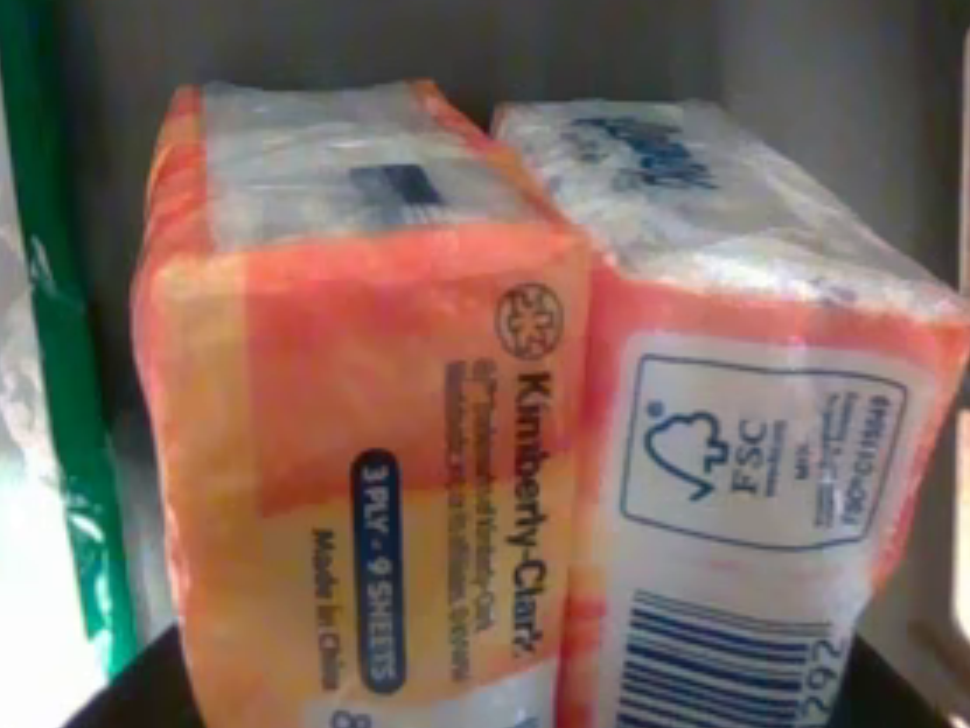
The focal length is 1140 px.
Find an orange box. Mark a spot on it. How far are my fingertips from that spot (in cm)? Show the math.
Where the fingertips would meet: pixel (485, 643), depth ≈ 9.5 cm
Orange box: pixel (365, 260), depth ≈ 6.1 cm
Forward = object depth - fingertip depth = 6.1 - 9.5 = -3.4 cm
Right of the fingertips ≈ -0.6 cm
Down from the fingertips ≈ -3.3 cm
Total distance = √(forward² + right² + down²) = √((-3.4)² + (-0.6)² + (-3.3)²) = 4.8 cm
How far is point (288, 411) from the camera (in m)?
0.062
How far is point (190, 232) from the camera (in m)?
0.065
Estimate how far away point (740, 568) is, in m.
0.066
